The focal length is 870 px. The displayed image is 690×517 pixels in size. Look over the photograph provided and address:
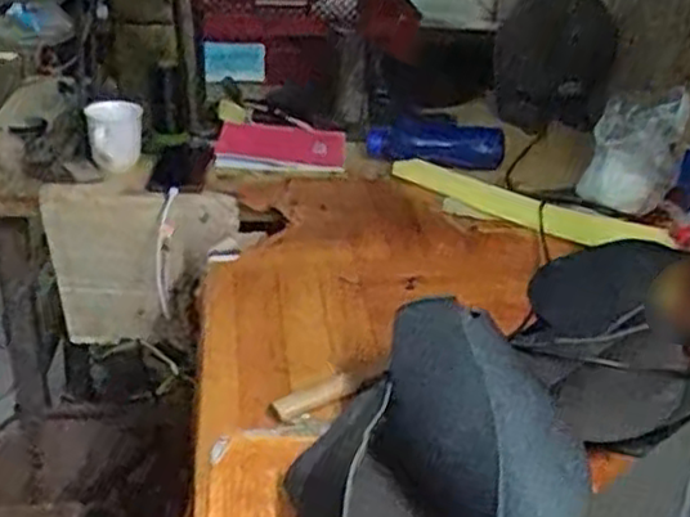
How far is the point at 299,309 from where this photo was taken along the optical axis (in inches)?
40.15

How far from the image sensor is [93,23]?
5.064 feet

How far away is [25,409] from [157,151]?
480 mm

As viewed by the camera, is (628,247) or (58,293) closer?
(628,247)

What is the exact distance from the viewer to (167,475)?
1305mm

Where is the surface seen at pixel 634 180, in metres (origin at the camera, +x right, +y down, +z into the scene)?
(0.412, -0.111, 1.227)

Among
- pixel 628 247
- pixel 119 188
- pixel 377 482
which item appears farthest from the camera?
pixel 119 188

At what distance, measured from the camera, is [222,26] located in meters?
1.971

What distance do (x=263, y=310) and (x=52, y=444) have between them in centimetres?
52.3

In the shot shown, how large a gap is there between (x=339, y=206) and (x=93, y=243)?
0.352 meters

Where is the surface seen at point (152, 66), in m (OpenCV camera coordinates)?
(-0.330, -0.330, 1.510)

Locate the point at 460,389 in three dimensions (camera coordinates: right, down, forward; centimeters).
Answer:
(9.8, 11.1, 73.4)

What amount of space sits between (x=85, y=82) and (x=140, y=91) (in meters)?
0.103

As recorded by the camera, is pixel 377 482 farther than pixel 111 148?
No

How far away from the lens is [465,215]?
121.0cm

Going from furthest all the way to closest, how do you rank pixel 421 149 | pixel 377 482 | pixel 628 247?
pixel 421 149 → pixel 628 247 → pixel 377 482

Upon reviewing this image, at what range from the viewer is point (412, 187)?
131.1 centimetres

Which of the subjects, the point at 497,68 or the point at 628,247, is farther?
the point at 497,68

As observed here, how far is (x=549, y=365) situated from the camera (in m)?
0.790

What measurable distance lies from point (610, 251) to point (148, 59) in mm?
855

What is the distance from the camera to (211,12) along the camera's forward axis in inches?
79.45

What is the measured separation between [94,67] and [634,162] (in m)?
0.916

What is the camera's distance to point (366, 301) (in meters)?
0.996
